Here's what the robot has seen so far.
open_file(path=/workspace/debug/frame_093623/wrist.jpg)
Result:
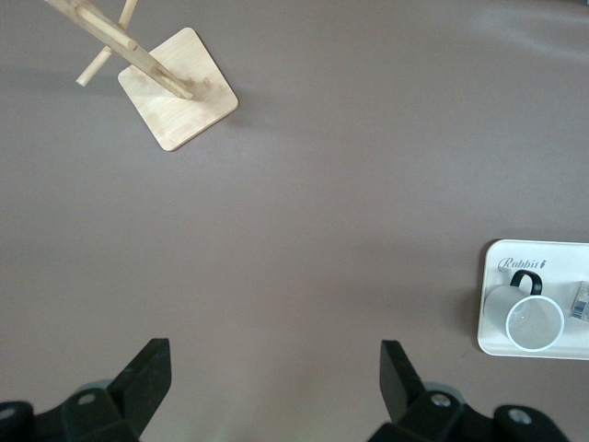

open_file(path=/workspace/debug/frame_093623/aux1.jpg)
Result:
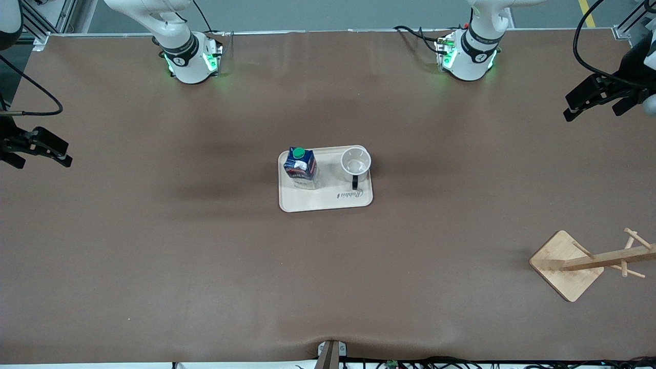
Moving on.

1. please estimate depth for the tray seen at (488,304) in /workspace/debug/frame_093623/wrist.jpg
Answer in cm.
65.3 centimetres
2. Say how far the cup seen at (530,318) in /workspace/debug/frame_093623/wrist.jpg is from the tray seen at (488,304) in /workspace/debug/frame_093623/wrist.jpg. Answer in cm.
8.6 centimetres
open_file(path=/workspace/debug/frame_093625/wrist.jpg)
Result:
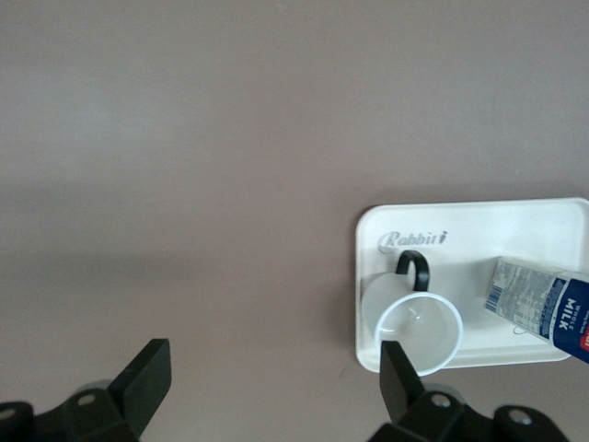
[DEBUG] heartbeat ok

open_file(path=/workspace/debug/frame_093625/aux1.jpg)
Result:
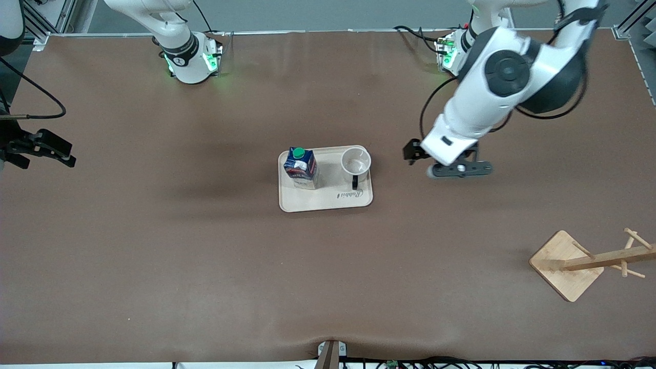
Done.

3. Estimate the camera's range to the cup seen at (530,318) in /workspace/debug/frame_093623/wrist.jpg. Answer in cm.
65.7 centimetres
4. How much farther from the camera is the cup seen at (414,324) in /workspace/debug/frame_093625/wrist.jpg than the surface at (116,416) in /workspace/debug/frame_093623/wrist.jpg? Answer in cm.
36.7 centimetres
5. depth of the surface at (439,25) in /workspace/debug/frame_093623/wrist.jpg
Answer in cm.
61.9 centimetres
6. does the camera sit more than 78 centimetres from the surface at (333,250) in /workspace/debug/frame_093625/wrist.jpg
no
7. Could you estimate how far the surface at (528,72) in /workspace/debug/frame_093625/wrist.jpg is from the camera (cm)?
41.6 centimetres
